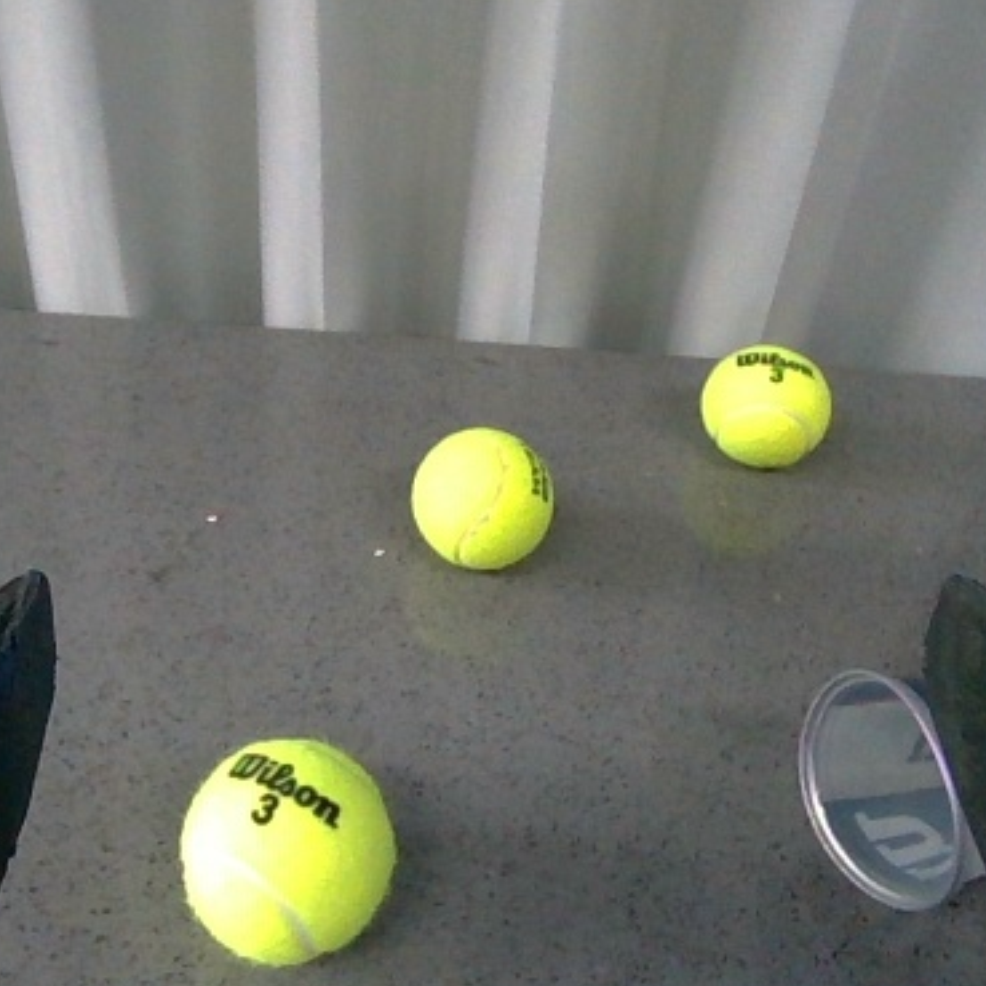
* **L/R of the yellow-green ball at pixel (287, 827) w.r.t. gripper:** left
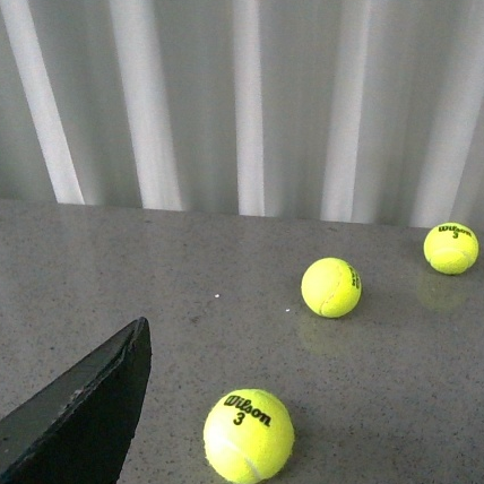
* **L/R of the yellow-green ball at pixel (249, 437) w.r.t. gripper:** left
